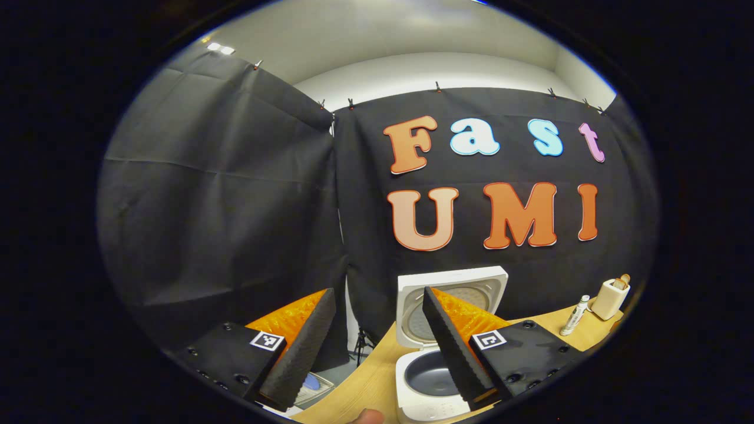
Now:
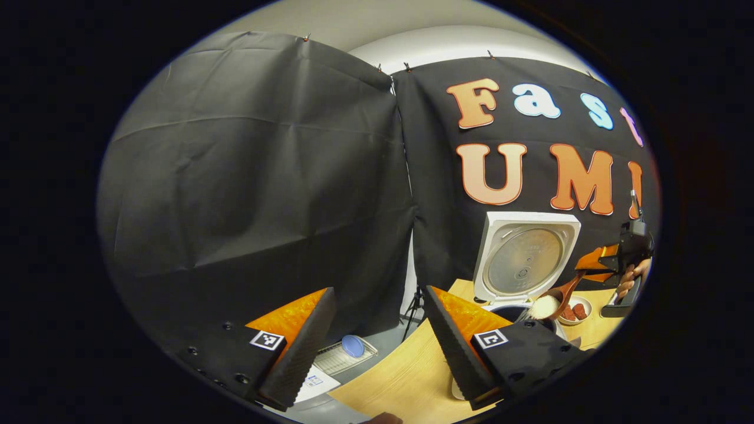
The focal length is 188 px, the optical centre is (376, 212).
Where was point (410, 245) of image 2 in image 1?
[346, 290]
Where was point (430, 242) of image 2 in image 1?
[365, 287]
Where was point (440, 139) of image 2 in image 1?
[373, 185]
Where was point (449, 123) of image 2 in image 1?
[382, 168]
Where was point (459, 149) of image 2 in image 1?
[390, 197]
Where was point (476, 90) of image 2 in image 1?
[413, 131]
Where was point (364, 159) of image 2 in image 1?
[290, 209]
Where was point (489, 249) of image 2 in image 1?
[403, 310]
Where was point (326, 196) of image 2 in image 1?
[249, 249]
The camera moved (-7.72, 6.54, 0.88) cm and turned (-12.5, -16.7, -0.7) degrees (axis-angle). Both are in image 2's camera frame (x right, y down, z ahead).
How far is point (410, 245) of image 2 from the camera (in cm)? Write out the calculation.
Match in image 1: (346, 290)
Lens distortion: too large to triangulate
Depth by eye ≈ 108.9 cm
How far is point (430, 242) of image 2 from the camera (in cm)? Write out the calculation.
Match in image 1: (365, 287)
Lens distortion: too large to triangulate
Depth by eye ≈ 102.2 cm
